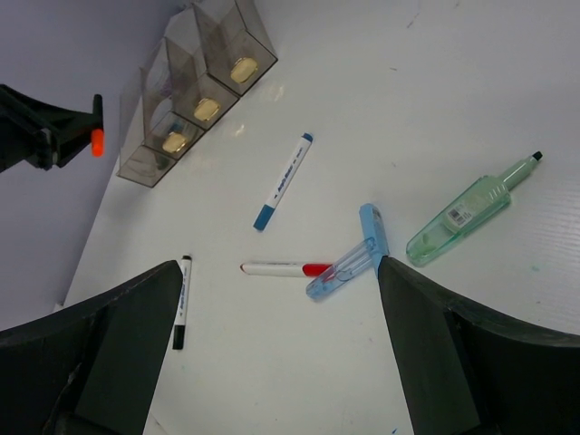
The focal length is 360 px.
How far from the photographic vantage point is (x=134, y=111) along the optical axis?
65.0 centimetres

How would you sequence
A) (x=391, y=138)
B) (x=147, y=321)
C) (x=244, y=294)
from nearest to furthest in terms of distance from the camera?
(x=147, y=321) < (x=391, y=138) < (x=244, y=294)

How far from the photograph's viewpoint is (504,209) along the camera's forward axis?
0.254 m

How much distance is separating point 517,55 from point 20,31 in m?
0.797

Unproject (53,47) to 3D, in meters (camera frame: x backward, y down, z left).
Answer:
(-0.685, -0.334, 0.461)

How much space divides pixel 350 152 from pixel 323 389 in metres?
0.223

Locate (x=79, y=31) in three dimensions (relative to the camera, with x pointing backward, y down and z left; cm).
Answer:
(-71.0, -37.9, 42.6)

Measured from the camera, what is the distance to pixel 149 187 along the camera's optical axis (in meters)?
0.626

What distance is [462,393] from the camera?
0.077 metres

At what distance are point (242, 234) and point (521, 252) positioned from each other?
11.39 inches

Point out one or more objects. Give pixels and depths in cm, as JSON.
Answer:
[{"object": "blue clip", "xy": [348, 264], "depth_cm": 30.8}]

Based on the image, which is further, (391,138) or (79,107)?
(79,107)

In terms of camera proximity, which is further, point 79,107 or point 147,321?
point 79,107

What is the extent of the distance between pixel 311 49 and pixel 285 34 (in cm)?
7.1

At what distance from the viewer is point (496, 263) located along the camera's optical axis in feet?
0.814

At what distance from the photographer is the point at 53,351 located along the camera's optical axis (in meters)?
0.070

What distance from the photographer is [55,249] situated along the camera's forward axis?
29.10 inches

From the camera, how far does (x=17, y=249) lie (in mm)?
693
